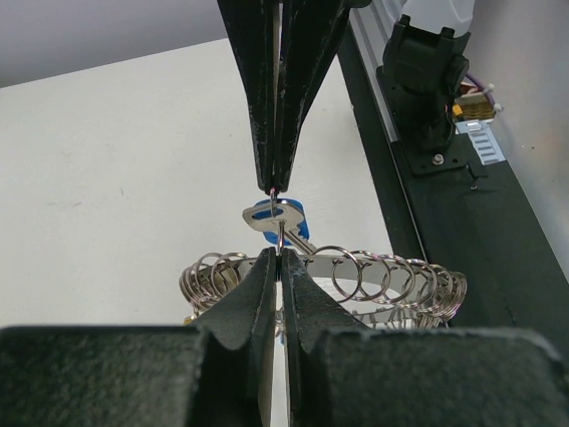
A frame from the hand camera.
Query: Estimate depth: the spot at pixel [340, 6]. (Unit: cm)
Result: It's roughly 11.5 centimetres from the lens.
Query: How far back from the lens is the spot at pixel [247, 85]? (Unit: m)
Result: Approximately 0.135 metres.
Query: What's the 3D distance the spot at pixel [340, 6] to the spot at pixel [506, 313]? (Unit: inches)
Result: Approximately 15.4 inches.
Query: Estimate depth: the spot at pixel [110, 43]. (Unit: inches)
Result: I'd say 28.5 inches.
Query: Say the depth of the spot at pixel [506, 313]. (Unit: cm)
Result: Depth: 40.2 centimetres.
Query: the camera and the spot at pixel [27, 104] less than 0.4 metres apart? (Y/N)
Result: N
